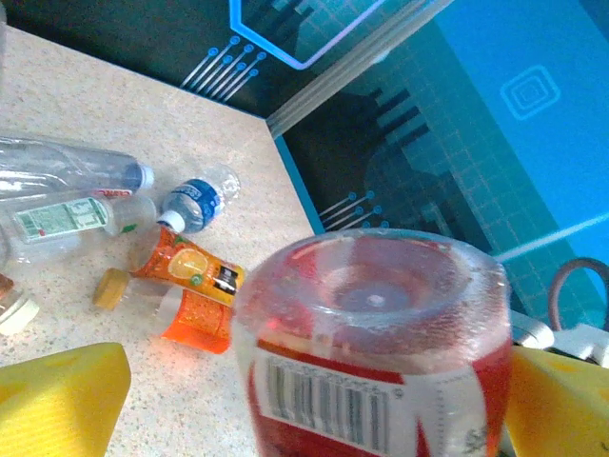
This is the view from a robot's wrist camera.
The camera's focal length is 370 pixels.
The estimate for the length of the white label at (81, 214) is 7.3 centimetres.
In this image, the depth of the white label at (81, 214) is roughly 34.4 centimetres.
